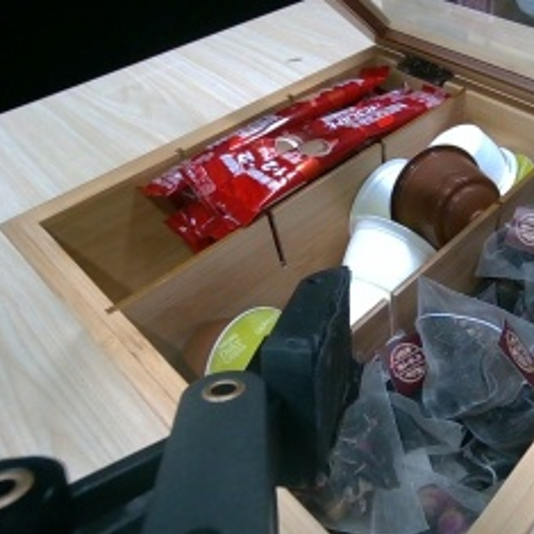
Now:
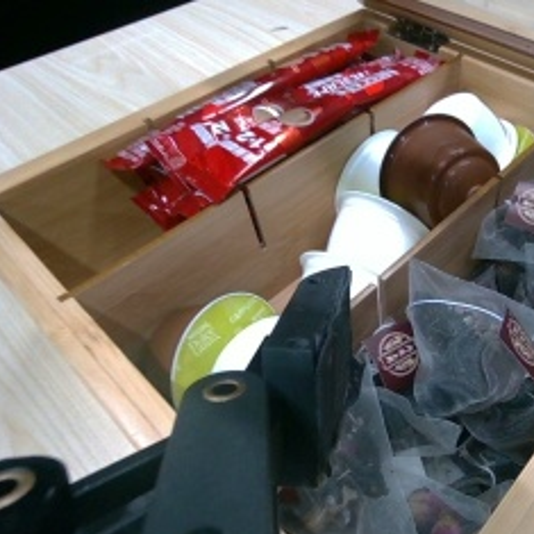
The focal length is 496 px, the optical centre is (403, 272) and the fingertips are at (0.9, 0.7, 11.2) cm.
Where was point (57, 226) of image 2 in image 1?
[97, 246]
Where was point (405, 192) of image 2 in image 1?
[414, 215]
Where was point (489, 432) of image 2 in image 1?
[491, 434]
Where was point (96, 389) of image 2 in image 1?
[143, 392]
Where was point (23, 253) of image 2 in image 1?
[74, 270]
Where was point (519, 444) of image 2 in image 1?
[517, 444]
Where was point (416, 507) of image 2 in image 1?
[425, 501]
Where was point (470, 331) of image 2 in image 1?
[472, 342]
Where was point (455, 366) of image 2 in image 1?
[459, 373]
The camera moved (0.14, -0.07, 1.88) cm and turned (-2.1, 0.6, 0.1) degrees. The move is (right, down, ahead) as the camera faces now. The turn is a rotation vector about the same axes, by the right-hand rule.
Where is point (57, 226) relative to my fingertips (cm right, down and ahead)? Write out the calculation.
In image 1: (97, 246)
Lens distortion: small
With the camera's turn undone = (97, 246) rotated by (2.1, -0.6, -0.1) degrees = (89, 228)
Parallax in x = 89 - 57 = 32 px
Pixels from centre = 89 - 403 = -314 px
Depth = (focal length · move right - pixels from centre · move ahead) / parallax = (496 · 0.14 - (-314) · 1.88) / 32 = (69.44 - (-590.32)) / 32 = 659.76 / 32 = 20.6 cm
Right of the camera = (x - centre x) · depth / focal length = (57 - 403) · 20.6 / 496 = -14.4 cm
Down from the camera = (y - centre y) · depth / focal length = (226 - 272) · 20.6 / 496 = -1.9 cm
Offset = (right, down, depth) - fingertips = (-14.4, -1.9, 20.6) - (0.9, 0.7, 11.2) = (-15.3, -2.6, 9.4) cm
Would closing now pinch that exact spot? no
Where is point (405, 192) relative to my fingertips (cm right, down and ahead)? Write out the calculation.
In image 1: (414, 215)
Lens distortion: small
With the camera's turn undone = (414, 215) rotated by (2.1, -0.6, -0.1) degrees = (409, 196)
Parallax in x = 409 - 405 = 4 px, too small to triangulate
Depth ≈ 20.2 cm
Right of the camera = (x - centre x) · depth / focal length = (405 - 403) · 20.2 / 496 = 0.1 cm
Down from the camera = (y - centre y) · depth / focal length = (192 - 272) · 20.2 / 496 = -3.3 cm
Offset = (right, down, depth) - fingertips = (0.1, -3.3, 20.2) - (0.9, 0.7, 11.2) = (-0.8, -4.0, 9.0) cm
Would closing now pinch that exact spot? no
